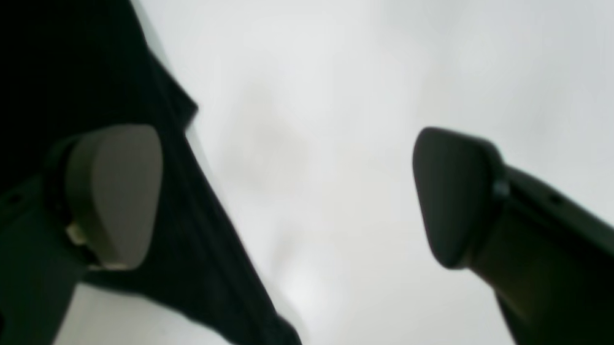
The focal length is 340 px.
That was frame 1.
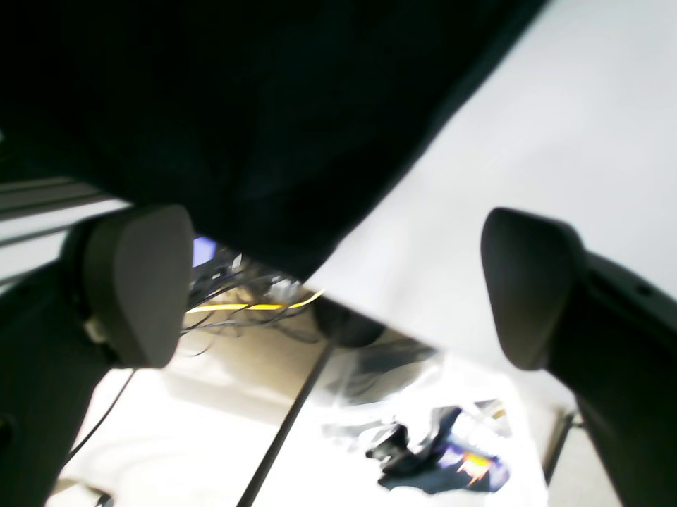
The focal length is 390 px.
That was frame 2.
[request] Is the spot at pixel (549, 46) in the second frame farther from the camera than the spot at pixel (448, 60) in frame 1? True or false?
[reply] False
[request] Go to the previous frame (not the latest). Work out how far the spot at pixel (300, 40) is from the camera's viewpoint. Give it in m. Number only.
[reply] 0.246
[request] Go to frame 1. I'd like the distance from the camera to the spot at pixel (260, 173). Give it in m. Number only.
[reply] 0.254
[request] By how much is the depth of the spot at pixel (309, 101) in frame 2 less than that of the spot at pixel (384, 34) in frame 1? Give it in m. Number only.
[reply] 0.066
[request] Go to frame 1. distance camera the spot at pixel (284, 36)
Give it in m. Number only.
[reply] 0.246
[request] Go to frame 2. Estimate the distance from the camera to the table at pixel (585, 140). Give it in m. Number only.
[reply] 0.158
